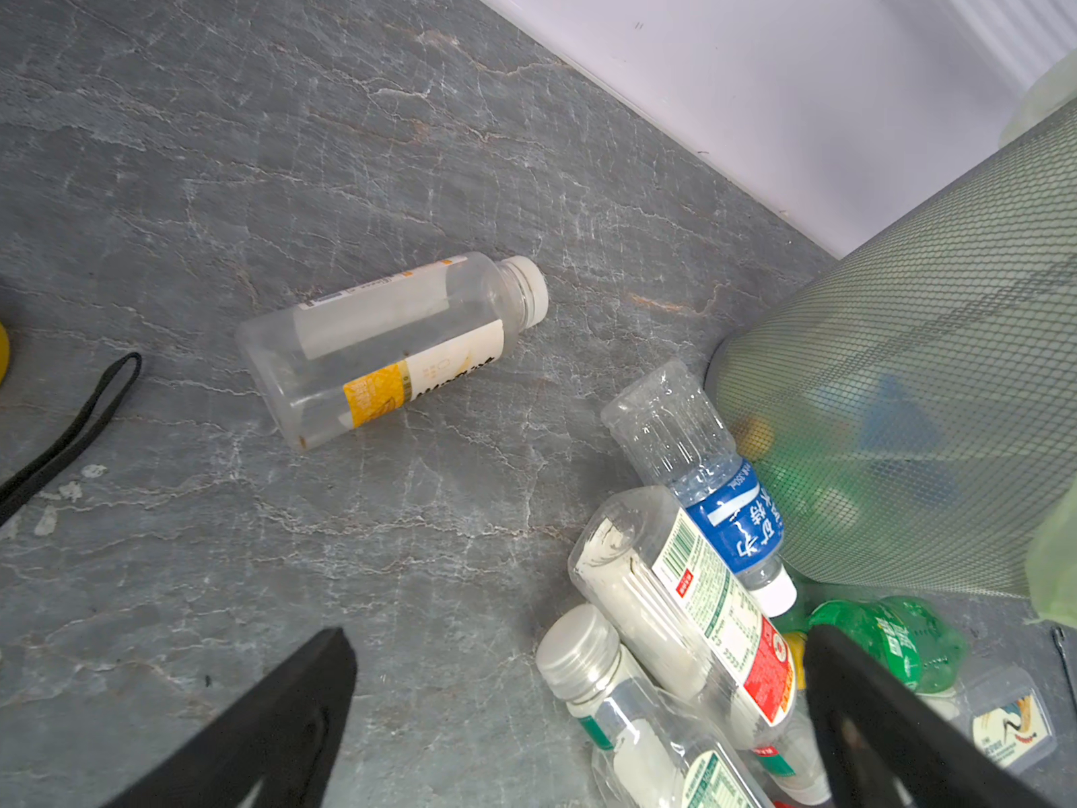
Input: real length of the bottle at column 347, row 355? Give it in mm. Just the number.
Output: 151
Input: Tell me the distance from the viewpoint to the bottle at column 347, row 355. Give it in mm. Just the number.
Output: 196
